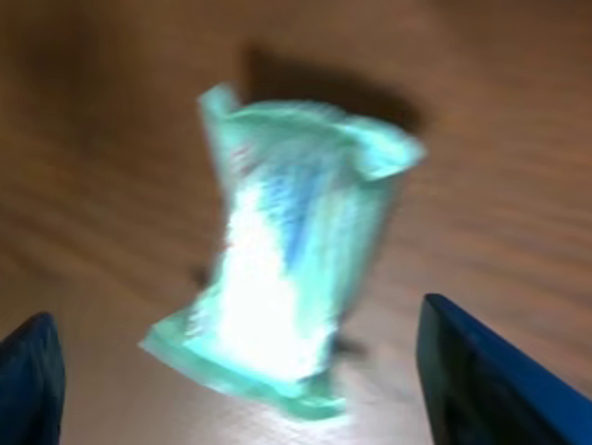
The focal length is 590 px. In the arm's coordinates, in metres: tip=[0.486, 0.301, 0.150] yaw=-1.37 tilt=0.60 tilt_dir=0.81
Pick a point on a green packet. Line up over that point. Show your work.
Green packet: pixel (312, 161)
Going straight down, the gripper lands at: (346, 261)
Error right in the image ~ -0.011 m
Error up in the image ~ 0.035 m
Image right, in the arm's axes = (cos(yaw), sin(yaw)) = (cos(-1.37), sin(-1.37)) = (0.199, -0.980)
Image up, in the arm's axes = (-sin(yaw), cos(yaw)) = (0.980, 0.199)
Move = error right * image right + error up * image up = -0.011 * (0.199, -0.980) + 0.035 * (0.980, 0.199) = (0.032, 0.018) m
Target = tip + move = (0.486, 0.301) + (0.032, 0.018) = (0.518, 0.319) m
Length of the move = sqrt(0.032**2 + 0.018**2) = 0.037 m
Already lined up (within 0.02 m)? 0.037 >= 0.02, so no
